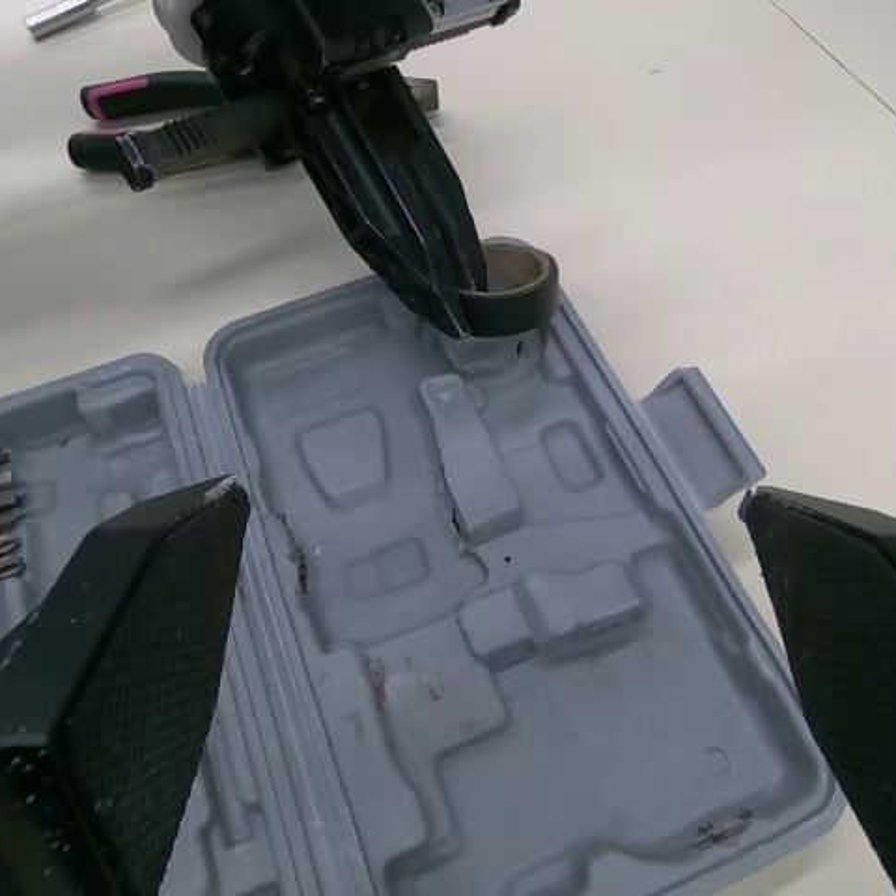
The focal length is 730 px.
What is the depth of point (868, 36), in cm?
33.4
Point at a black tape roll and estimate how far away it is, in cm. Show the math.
Position in the image: (521, 299)
Edge pixels: (460, 291), (557, 291)
Apparent span = 557 − 460 = 97 px
Actual span ≈ 2.9 cm
Depth = focal length × actual span / apparent span = 730 × 2.9 / 97 = 21.8 cm
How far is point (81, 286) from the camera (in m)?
0.283
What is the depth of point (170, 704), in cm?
7.4
